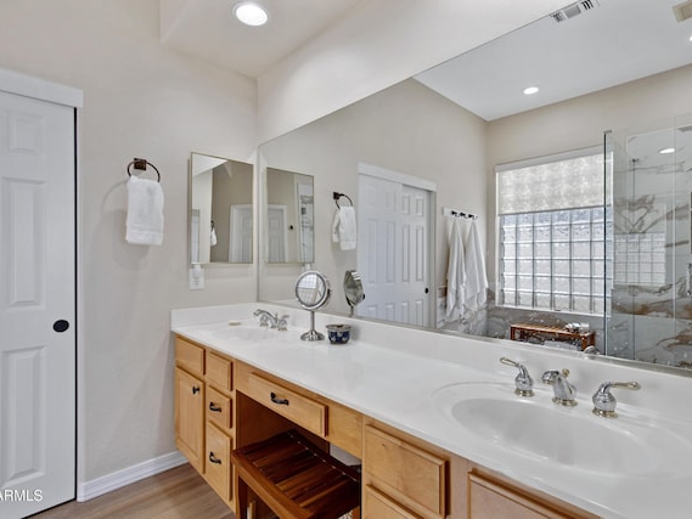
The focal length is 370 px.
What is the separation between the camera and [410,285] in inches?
67.0

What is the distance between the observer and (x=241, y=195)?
2.47 meters

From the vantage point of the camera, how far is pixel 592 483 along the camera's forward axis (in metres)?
0.67

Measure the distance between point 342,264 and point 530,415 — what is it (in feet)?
3.89

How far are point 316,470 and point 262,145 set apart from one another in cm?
201

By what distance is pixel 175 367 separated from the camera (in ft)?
7.16

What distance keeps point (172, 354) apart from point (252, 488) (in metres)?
1.10

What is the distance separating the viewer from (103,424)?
1.95 m

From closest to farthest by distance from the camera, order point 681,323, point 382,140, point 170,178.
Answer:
point 681,323, point 382,140, point 170,178

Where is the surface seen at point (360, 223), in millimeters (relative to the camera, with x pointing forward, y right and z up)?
(1923, 76, 191)

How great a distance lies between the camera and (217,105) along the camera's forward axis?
236 centimetres

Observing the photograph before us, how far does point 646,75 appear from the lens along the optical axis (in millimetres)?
1012

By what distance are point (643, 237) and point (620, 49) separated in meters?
0.56

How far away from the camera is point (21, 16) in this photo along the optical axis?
1700mm

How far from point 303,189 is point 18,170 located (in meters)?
1.37

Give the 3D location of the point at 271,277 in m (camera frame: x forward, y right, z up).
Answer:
(2.47, -0.50, -0.12)

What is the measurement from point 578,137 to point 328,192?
125cm

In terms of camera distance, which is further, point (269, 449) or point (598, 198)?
point (269, 449)

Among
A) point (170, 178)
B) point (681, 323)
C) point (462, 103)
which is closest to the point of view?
point (681, 323)

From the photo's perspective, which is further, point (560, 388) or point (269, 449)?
point (269, 449)

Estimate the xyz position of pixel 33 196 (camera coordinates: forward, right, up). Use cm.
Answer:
(174, -148, 30)

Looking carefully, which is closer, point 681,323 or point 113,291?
point 681,323

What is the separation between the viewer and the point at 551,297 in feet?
4.08
